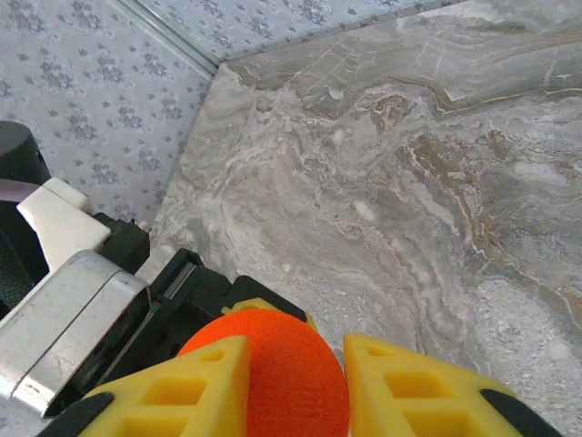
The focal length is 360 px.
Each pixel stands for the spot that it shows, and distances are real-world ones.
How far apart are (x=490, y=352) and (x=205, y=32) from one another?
2.236ft

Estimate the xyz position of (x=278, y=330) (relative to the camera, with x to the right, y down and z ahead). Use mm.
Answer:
(-4, 30, 97)

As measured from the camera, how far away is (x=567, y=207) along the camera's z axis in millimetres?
264

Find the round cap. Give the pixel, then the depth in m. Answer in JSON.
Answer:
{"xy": [274, 356], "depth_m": 0.093}

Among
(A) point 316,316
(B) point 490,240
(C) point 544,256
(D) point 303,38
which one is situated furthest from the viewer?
(D) point 303,38

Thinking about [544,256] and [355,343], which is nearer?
[355,343]

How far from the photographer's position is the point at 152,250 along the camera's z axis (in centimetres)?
63.8

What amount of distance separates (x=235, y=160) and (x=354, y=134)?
0.215m

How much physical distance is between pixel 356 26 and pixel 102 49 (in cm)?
44.4

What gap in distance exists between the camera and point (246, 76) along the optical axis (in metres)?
0.634

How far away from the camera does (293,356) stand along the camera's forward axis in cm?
9.3

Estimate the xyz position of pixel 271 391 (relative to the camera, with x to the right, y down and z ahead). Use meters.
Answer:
(-0.005, 0.044, 0.090)

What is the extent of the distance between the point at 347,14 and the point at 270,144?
0.685 ft

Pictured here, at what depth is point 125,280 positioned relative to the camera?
0.106m

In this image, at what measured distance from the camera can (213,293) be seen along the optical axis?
0.549 feet

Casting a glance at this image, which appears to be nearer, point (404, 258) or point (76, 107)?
point (404, 258)

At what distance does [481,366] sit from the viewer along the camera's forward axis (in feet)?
0.869

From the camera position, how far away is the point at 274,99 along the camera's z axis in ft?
1.822
